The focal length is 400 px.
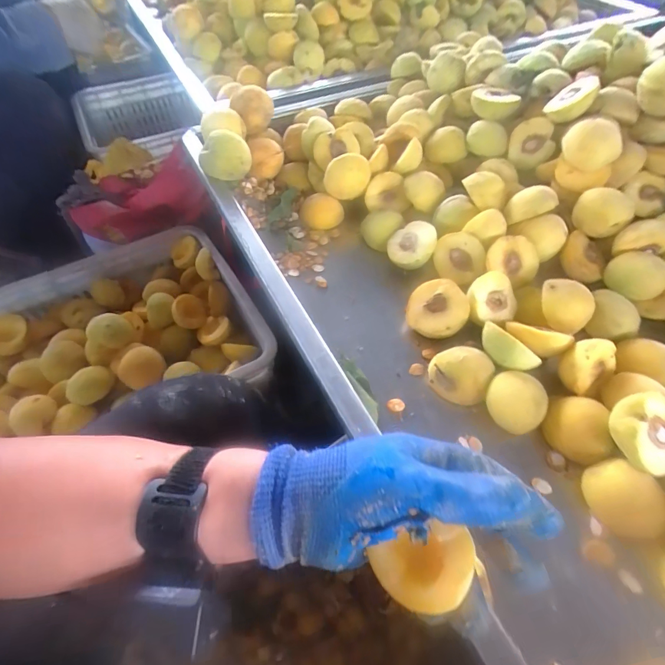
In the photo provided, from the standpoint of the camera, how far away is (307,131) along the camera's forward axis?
0.55 m

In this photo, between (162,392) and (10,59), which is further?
(10,59)

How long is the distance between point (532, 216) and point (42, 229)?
0.95 metres

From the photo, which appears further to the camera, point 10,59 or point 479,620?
point 10,59

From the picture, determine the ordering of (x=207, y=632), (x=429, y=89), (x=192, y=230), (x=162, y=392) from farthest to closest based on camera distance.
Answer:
(x=192, y=230), (x=429, y=89), (x=207, y=632), (x=162, y=392)

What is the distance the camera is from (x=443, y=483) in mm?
207

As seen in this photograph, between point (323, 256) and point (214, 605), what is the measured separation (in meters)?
0.49

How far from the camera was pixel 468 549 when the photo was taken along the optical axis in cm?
21.2

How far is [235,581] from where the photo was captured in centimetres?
55.7

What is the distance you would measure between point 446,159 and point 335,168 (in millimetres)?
166

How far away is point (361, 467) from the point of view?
0.703 feet

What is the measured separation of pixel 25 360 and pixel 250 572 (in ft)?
1.51

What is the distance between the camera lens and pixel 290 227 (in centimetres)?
53.4

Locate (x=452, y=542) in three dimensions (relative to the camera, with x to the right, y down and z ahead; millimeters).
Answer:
(64, 113, 216)

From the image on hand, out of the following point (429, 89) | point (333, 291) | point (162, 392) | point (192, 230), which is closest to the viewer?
point (162, 392)

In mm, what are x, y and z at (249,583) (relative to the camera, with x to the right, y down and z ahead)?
(-115, 347, 556)

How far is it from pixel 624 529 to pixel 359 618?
0.38 metres

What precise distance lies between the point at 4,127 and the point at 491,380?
89.6cm

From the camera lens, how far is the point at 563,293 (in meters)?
0.42

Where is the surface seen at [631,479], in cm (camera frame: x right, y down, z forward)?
(23.9, 11.8, 32.2)

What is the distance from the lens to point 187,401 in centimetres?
30.5

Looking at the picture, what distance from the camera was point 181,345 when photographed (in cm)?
64.4

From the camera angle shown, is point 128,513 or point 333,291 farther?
point 333,291
